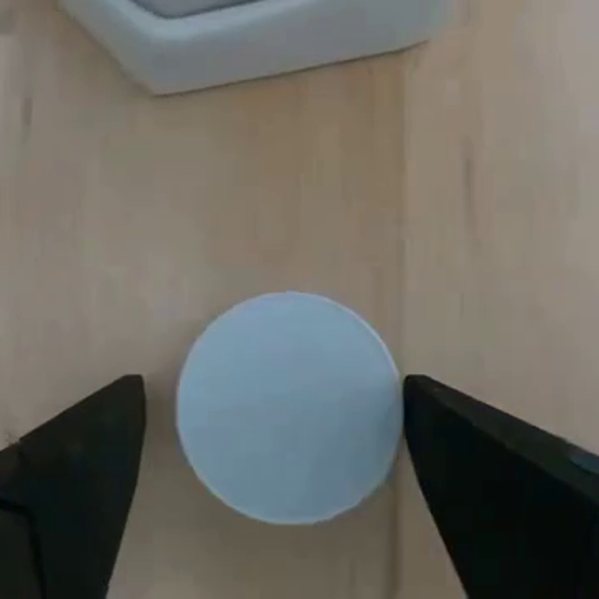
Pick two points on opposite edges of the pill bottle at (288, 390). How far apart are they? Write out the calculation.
Real size: about 4.6 cm
Opposite edges: (288, 292), (288, 524)
Size in pixels = 524 - 292 = 232 px
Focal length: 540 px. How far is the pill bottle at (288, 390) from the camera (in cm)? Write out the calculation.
Distance from the camera = focal length * real size / size in pixels = 540 * 4.6 / 232 = 10.7 cm
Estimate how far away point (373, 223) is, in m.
0.119
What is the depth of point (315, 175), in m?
0.121
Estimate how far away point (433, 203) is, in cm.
11.9
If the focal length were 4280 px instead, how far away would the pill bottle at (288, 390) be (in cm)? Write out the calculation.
Distance from the camera = focal length * real size / size in pixels = 4280 * 4.6 / 232 = 84.9 cm
